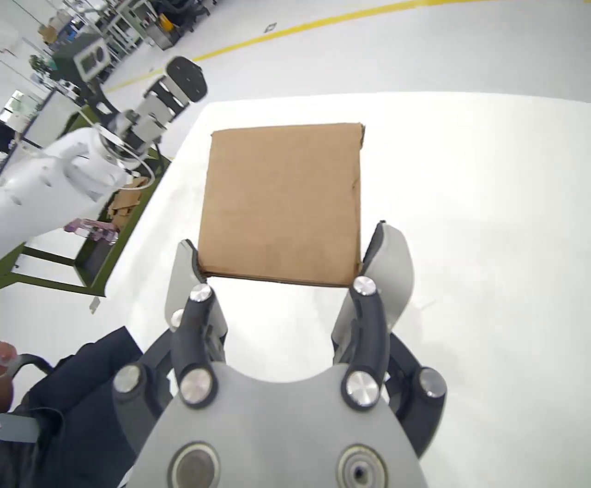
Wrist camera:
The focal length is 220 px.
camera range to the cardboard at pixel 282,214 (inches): 3.9
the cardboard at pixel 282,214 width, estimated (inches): 2.9
